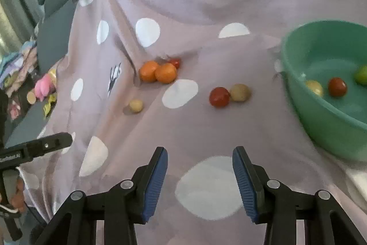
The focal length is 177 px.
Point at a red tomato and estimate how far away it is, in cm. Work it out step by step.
Pixel: (219, 96)
Edges: (209, 97), (230, 97)
Size in pixels = 230 - 209 = 21 px
Actual size: about 2.9 cm
Depth = focal length * actual size / size in pixels = 177 * 2.9 / 21 = 24.4 cm
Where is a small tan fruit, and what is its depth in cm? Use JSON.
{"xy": [135, 105], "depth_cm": 29.2}
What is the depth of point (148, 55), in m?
0.368
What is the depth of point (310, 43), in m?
0.212
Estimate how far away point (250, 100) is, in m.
0.217
